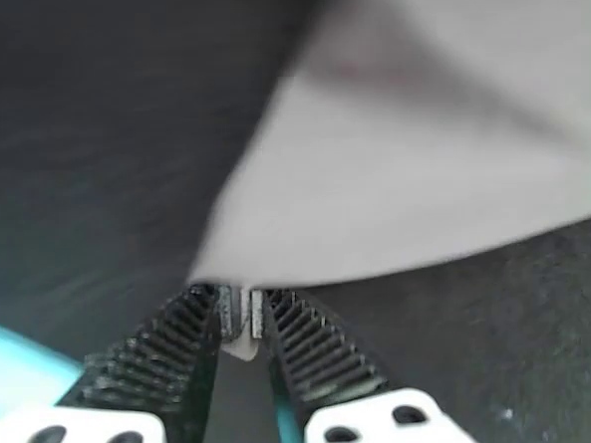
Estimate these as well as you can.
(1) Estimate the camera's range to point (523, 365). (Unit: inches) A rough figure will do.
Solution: Somewhere near 7 inches.
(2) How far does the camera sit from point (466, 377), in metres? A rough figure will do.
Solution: Around 0.17 metres.
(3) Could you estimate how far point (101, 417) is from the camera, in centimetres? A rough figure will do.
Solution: I'd estimate 7 centimetres.
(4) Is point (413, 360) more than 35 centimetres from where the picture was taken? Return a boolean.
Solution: False
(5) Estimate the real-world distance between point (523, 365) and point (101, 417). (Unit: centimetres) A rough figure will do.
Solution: Somewhere around 15 centimetres.
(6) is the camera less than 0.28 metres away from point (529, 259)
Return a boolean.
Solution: True
